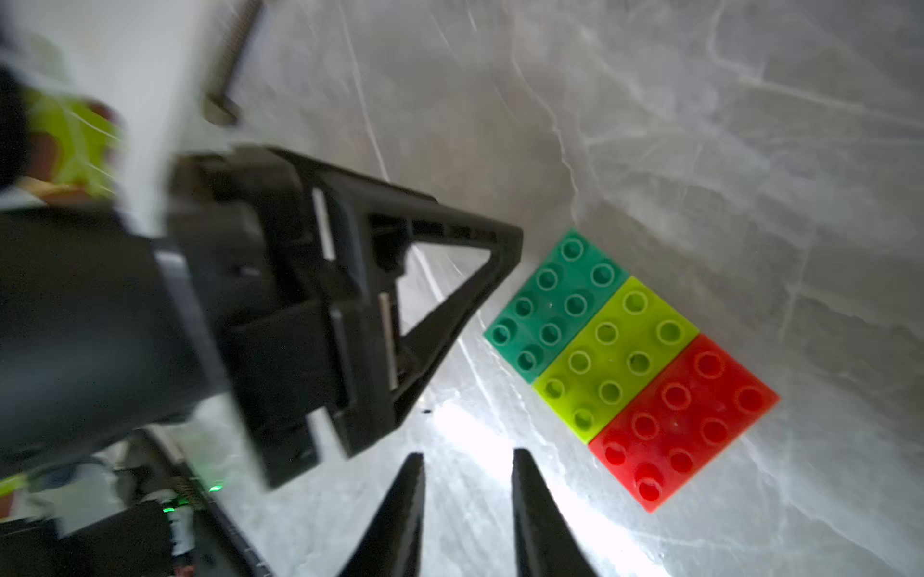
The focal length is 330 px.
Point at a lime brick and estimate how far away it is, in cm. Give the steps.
Pixel: (633, 337)
Endpoints: (559, 415), (666, 303)
Size in the image = √((666 − 559)² + (415 − 303)²) = 155 px
Real size ≈ 6.2 cm
Depth = focal length × real size ÷ size in the image = 330 × 6.2 ÷ 155 = 13.2 cm
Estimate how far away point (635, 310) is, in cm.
13.4
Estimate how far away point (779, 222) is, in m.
0.148
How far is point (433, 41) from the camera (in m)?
0.224
